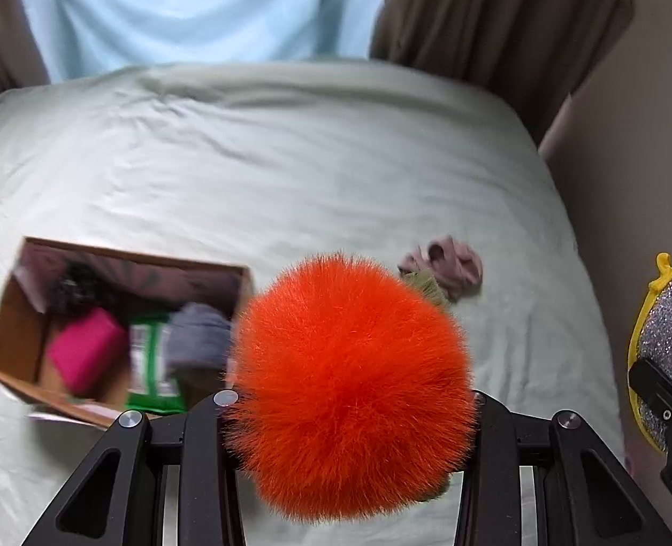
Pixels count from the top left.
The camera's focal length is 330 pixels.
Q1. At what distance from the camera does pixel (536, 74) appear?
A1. Approx. 58.2 cm.

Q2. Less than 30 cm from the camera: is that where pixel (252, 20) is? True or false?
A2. False.

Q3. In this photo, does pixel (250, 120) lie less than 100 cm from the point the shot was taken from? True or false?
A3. True.

